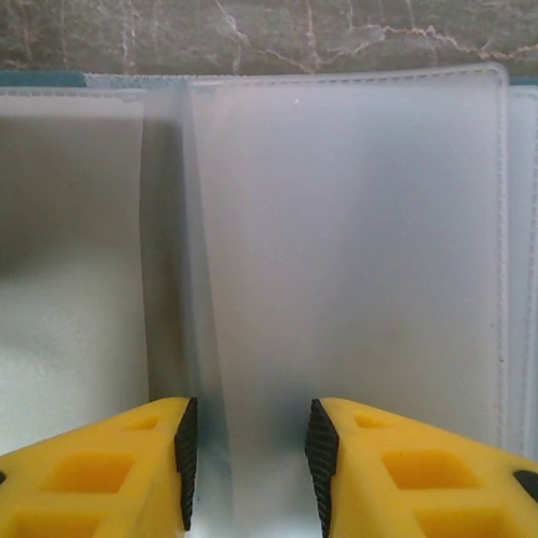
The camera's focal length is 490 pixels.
Operator: In the wrist view, how should the gripper be shifted to sit in line with the sleeves at (351, 252) in mm? A rough figure will do. Say it as you would aloud.
Robot: Right: sixteen millimetres and up: thirty-three millimetres
Operator: How much further along its pointing direction must the tool tip go to reach the level of the sleeves at (351, 252) in mm? A rough figure will do. Say it as you would aloud.
Robot: Seven millimetres
